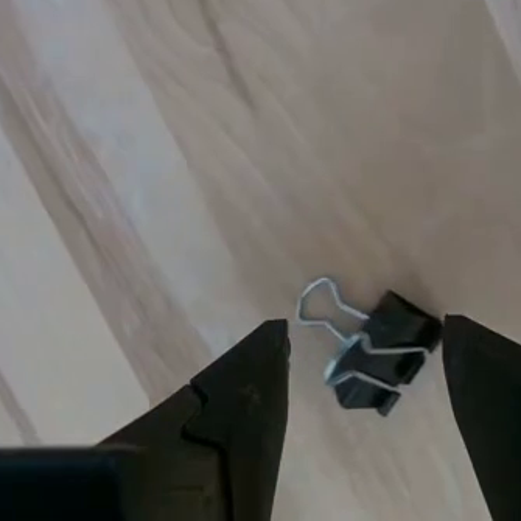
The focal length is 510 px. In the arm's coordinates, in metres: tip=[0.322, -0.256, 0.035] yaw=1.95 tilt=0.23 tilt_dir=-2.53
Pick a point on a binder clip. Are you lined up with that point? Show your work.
Binder clip: pixel (378, 360)
Where the gripper would land: (357, 296)
Gap right in the image ~ 0.006 m
Gap up in the image ~ -0.017 m
Image right, in the arm's axes = (cos(yaw), sin(yaw)) = (cos(1.95), sin(1.95)) = (-0.370, 0.929)
Image up, in the arm's axes = (-sin(yaw), cos(yaw)) = (-0.929, -0.370)
Move = gap right * image right + gap up * image up = 0.006 * (-0.370, 0.929) + (-0.017) * (-0.929, -0.370) = (0.014, 0.012) m
Target = tip + move = (0.322, -0.256) + (0.014, 0.012) = (0.336, -0.244) m
Length of the move = sqrt(0.014**2 + 0.012**2) = 0.018 m
Lined up (within 0.02 m)? 0.018 < 0.02, so yes
